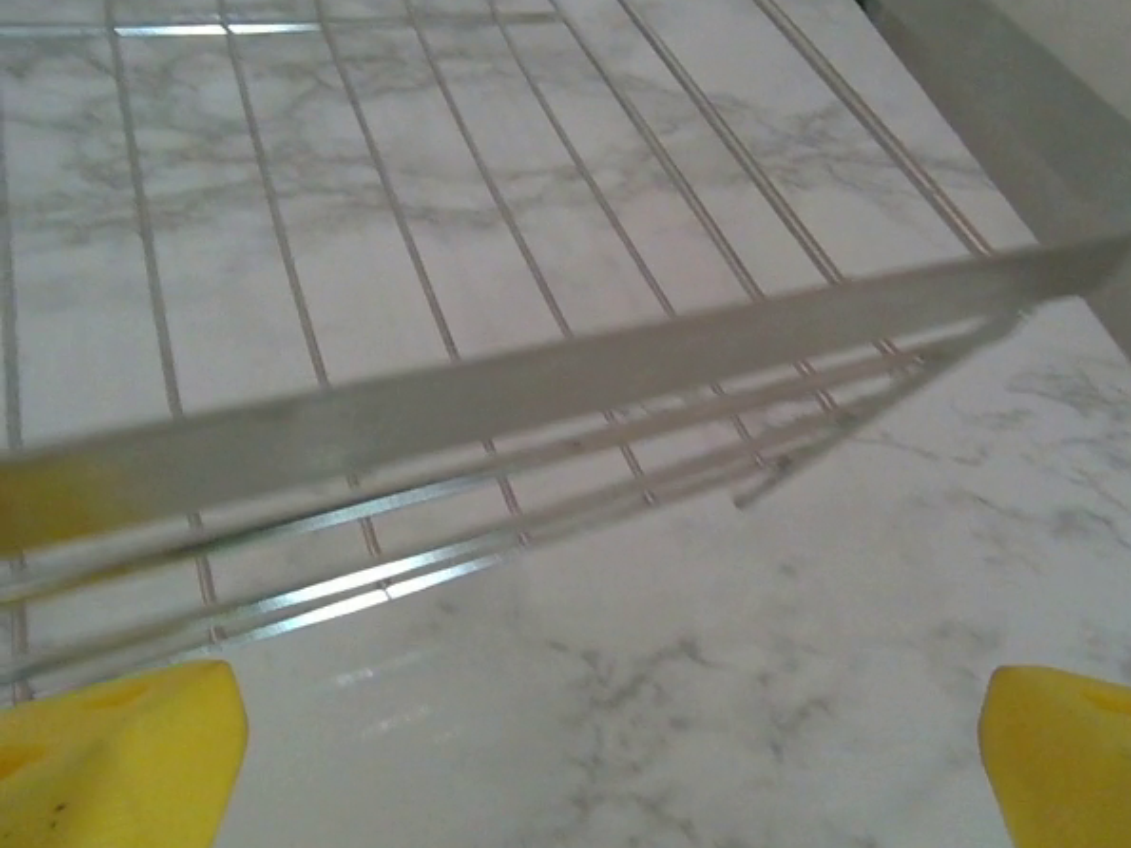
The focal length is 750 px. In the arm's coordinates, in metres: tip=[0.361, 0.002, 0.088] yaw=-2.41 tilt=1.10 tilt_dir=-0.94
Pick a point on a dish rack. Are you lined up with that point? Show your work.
Dish rack: pixel (571, 362)
Going straight down, the gripper lands at: (543, 813)
Gap right in the picture ≈ -0.011 m (measured in the arm's xy plane; from this camera angle, the point appears right of the landing spot)
Gap up in the picture ≈ 0.023 m
Picture right, in the arm's axes = (cos(yaw), sin(yaw)) = (cos(-2.41), sin(-2.41)) = (-0.744, -0.668)
Picture up, in the arm's axes = (-sin(yaw), cos(yaw)) = (0.668, -0.744)
Move = gap right * picture right + gap up * picture up = -0.011 * (-0.744, -0.668) + 0.023 * (0.668, -0.744) = (0.024, -0.010) m
New position = tip + move = (0.361, 0.002) + (0.024, -0.010) = (0.385, -0.008) m
Distance to move = sqrt(0.024^2 + (-0.010)^2) = 0.026 m
Lined up (within 0.02 m)? 0.026 >= 0.02, so no
